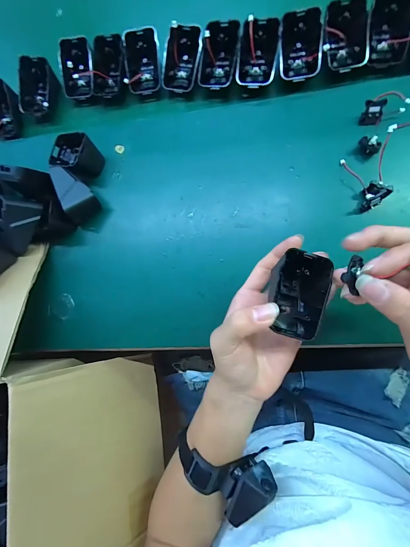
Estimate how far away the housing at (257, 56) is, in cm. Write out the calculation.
Edges: (262, 18), (253, 88)
Physical span ≈ 8.6 cm
Span in the image = √((262 - 253)² + (88 - 18)²) = 71 px
Focal length ≈ 260 px
Distance = focal length × physical span / span in the image = 260 × 8.6 / 71 = 31.5 cm
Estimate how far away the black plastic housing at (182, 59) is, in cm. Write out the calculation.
Edges: (186, 25), (176, 94)
Physical span ≈ 8.8 cm
Span in the image = √((186 - 176)² + (94 - 25)²) = 70 px
Distance = focal length × physical span / span in the image = 260 × 8.8 / 70 = 32.7 cm
